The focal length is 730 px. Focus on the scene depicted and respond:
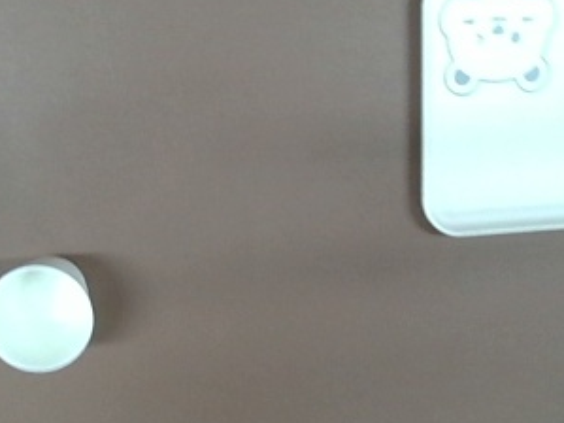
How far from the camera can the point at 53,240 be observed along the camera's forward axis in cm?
57.9

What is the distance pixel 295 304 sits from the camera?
626mm

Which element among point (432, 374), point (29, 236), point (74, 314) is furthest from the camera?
point (432, 374)

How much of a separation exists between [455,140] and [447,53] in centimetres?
7.2

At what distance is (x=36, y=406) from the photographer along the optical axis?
0.595 metres

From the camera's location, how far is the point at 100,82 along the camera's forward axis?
0.568m

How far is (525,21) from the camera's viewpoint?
62.6cm

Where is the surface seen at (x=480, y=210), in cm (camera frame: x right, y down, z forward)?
(16.9, 0.0, 64.2)

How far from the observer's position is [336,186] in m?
0.617

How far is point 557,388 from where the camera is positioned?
0.687 meters

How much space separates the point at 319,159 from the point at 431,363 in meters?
0.210

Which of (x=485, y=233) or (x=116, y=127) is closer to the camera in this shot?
(x=116, y=127)

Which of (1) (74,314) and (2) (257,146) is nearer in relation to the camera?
(1) (74,314)

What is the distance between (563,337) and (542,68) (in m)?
0.241

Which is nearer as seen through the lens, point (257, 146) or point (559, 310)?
point (257, 146)

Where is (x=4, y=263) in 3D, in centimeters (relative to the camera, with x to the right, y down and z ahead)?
(-22.4, 4.2, 57.3)

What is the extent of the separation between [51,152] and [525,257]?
416 mm

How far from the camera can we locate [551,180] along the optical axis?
0.652 m

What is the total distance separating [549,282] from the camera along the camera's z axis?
0.669 m

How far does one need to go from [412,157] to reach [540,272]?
0.527 feet

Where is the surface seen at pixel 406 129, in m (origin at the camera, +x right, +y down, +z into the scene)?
(0.103, -0.068, 0.622)

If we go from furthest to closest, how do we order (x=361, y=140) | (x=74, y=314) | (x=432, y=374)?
(x=432, y=374), (x=361, y=140), (x=74, y=314)

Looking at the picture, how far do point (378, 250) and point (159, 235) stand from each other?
0.612ft
